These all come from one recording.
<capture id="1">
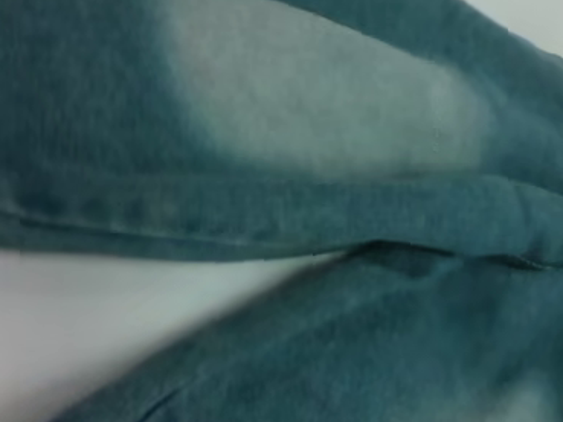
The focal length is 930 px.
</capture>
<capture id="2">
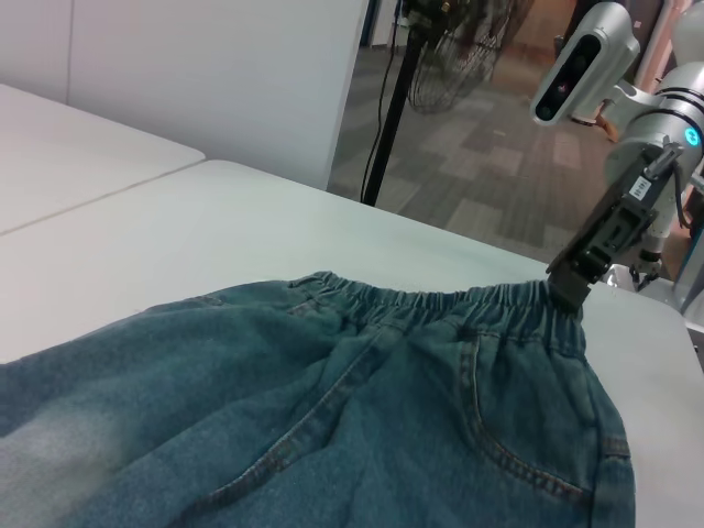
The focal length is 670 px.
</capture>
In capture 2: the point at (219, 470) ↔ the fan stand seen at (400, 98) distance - 138.8 cm.
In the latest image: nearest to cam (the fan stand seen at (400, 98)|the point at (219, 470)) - The point at (219, 470).
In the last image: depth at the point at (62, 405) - 33.2 cm.
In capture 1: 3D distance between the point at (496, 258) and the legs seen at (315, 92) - 11.0 cm.
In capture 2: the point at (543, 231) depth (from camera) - 285.8 cm.
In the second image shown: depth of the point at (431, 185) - 313.3 cm.
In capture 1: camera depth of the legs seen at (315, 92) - 35.1 cm.
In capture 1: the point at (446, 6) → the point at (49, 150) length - 22.6 cm.
